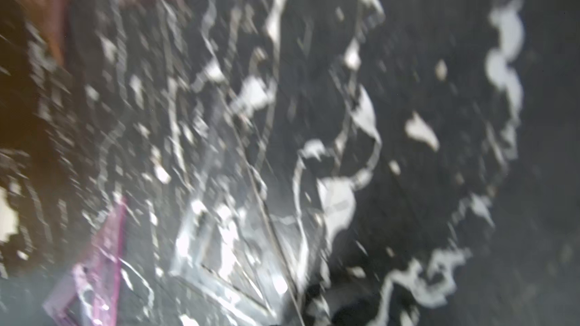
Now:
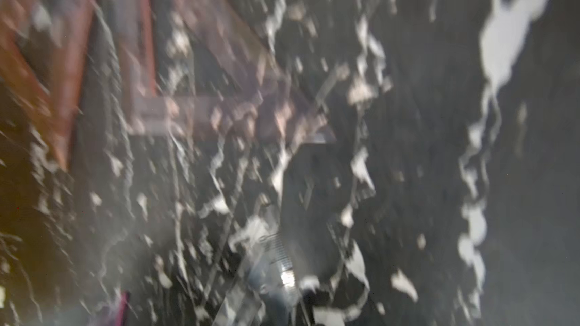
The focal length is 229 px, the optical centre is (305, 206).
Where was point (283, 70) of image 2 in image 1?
out of view
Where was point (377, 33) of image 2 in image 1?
out of view
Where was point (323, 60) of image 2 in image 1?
out of view
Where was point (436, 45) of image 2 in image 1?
out of view
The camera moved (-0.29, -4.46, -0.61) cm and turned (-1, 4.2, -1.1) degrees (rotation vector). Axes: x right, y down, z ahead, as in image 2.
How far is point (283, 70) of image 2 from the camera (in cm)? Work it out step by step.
Same point in image 1: out of view, so can't triangulate
Depth ≈ 7.0 cm
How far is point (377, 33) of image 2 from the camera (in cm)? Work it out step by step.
Same point in image 1: out of view, so can't triangulate
Depth ≈ 6.3 cm
